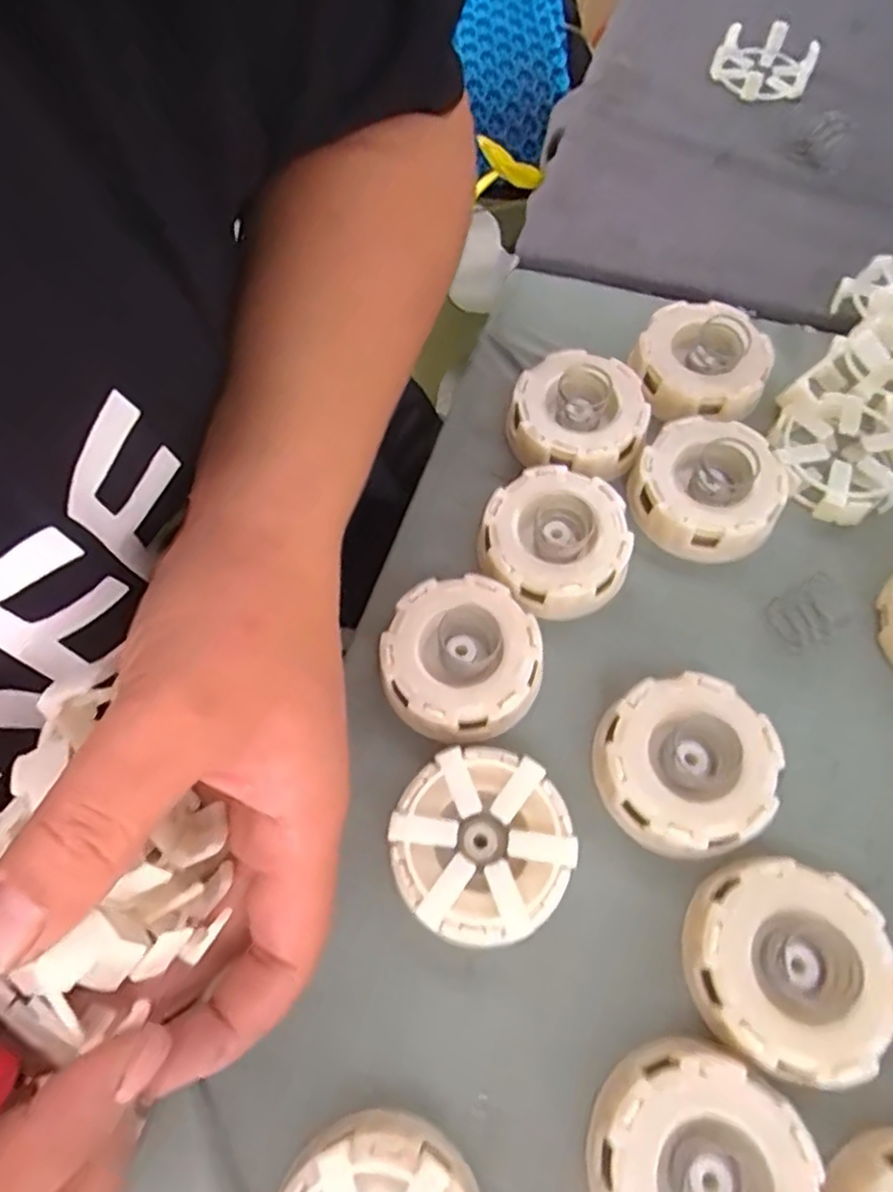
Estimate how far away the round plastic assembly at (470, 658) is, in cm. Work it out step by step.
Edge pixels: (469, 573), (469, 743)
True size ≈ 6.6 cm
Size in pixels = 743 − 573 = 170 px
Focal length ≈ 690 px
Distance from the camera = focal length × true size ÷ size in pixels = 690 × 6.6 ÷ 170 = 26.8 cm
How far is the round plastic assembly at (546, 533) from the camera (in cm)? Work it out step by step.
Edge pixels: (557, 465), (557, 621)
True size ≈ 6.5 cm
Size in pixels = 621 − 465 = 156 px
Distance from the camera = focal length × true size ÷ size in pixels = 690 × 6.5 ÷ 156 = 28.8 cm
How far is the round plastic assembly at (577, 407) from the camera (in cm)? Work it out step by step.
Edge pixels: (506, 415), (650, 415)
True size ≈ 6.5 cm
Size in pixels = 650 − 506 = 144 px
Distance from the camera = focal length × true size ÷ size in pixels = 690 × 6.5 ÷ 144 = 31.1 cm
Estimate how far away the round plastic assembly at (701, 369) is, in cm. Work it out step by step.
Edge pixels: (628, 361), (773, 361)
True size ≈ 6.7 cm
Size in pixels = 773 − 628 = 145 px
Distance from the camera = focal length × true size ÷ size in pixels = 690 × 6.7 ÷ 145 = 31.9 cm
